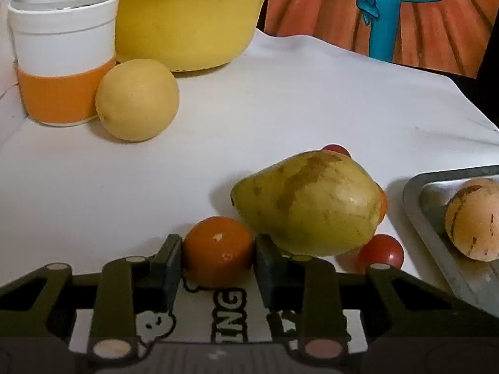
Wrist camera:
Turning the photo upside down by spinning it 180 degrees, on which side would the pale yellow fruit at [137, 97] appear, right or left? right
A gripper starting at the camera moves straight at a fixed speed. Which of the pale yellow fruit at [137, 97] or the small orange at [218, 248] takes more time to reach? the pale yellow fruit
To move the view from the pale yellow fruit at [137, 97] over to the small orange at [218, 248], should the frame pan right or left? right
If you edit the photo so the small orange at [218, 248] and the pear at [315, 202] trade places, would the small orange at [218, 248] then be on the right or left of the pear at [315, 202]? right
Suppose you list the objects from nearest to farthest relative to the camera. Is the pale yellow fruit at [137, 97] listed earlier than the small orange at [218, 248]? no
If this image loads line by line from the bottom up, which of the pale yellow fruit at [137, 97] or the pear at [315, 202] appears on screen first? the pear
